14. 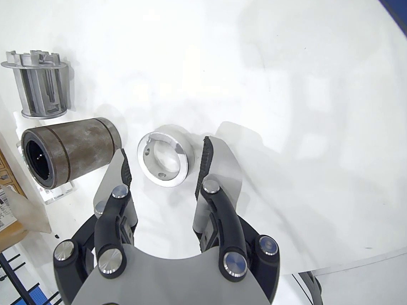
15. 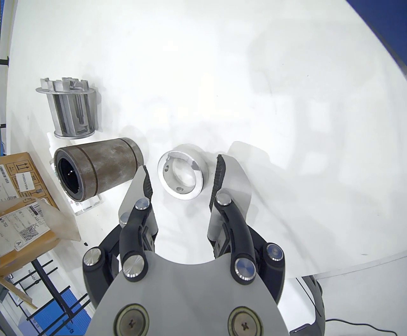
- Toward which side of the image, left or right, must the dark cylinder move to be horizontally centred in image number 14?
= right
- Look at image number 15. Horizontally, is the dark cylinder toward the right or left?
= left
